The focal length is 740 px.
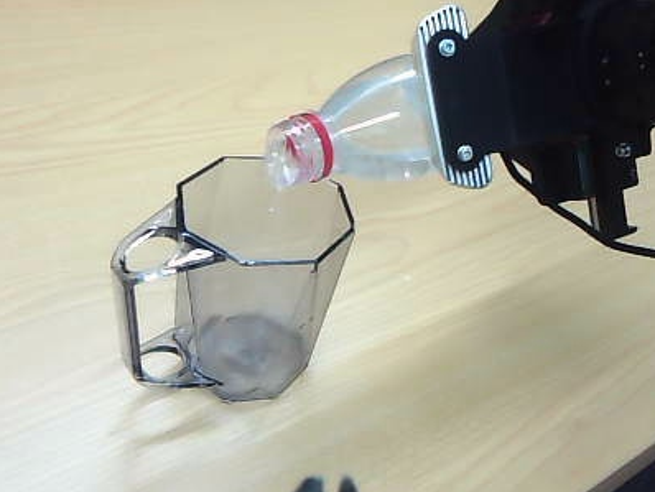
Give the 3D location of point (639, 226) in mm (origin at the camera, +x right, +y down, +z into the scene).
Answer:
(244, -15, 565)

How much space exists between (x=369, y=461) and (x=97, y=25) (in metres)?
0.47

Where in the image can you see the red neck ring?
(325, 140)

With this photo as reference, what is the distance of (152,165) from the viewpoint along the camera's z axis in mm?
522

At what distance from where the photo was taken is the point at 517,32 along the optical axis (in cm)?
32.2

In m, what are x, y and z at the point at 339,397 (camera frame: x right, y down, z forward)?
(0.007, 0.080, 0.399)

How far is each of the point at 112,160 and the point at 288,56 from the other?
22.4 cm

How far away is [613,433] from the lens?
1.333 ft

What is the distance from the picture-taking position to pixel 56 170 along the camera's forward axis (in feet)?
1.65

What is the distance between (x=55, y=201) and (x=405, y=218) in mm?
226

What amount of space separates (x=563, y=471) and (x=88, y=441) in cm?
23.3

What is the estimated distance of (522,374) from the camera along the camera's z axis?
0.43m

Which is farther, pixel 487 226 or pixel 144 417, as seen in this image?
pixel 487 226

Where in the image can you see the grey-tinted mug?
(257, 282)

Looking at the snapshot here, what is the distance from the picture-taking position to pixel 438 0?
85.0 centimetres

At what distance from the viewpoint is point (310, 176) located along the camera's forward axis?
1.180 feet

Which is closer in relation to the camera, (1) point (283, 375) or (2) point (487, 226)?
(1) point (283, 375)

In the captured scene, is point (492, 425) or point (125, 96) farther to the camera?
point (125, 96)

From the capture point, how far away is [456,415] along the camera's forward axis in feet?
1.31
